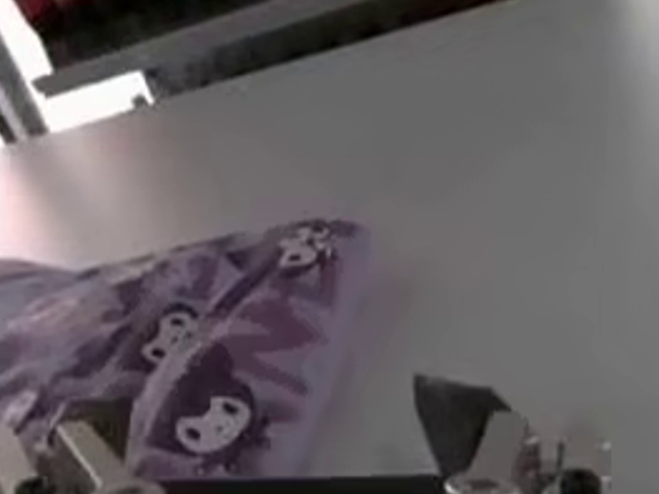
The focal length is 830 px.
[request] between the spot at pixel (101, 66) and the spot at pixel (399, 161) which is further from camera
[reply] spot at pixel (101, 66)
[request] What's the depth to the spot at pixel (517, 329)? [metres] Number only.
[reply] 0.27
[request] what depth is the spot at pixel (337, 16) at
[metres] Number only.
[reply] 1.34
